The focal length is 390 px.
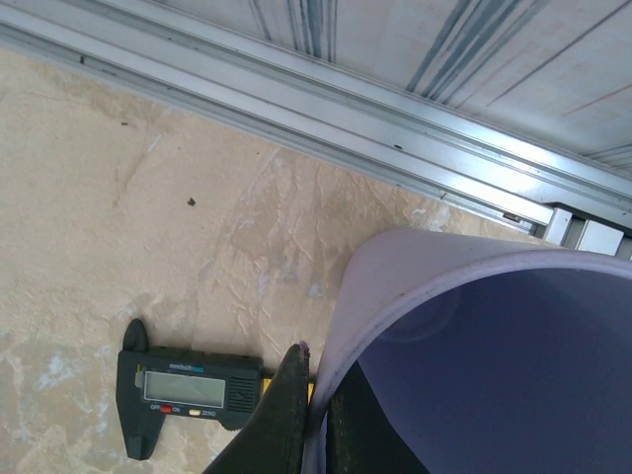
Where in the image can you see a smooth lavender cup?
(464, 365)

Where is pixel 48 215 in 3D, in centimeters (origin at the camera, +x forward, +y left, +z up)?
(20.4, 14.0, 1.0)

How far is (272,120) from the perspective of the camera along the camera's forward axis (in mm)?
205

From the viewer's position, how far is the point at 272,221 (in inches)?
7.87

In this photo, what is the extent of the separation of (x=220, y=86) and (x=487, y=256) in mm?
178

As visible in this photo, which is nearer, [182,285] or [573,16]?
[573,16]

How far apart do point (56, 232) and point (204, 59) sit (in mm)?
122

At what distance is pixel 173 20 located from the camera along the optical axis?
0.22 meters

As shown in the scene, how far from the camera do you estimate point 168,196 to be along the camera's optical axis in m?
0.20

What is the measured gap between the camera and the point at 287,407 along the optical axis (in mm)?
68

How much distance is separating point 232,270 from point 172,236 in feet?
0.12

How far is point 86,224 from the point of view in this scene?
8.00 inches

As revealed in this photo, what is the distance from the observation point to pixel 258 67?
21.6 centimetres

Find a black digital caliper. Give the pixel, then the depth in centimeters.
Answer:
(193, 380), 18.8 centimeters

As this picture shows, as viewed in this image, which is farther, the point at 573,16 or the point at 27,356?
the point at 27,356

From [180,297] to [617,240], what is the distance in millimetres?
231

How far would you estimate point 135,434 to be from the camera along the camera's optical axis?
0.20 metres

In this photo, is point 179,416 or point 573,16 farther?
point 179,416

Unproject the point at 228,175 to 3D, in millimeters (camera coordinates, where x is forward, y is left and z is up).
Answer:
(200, 44, 30)
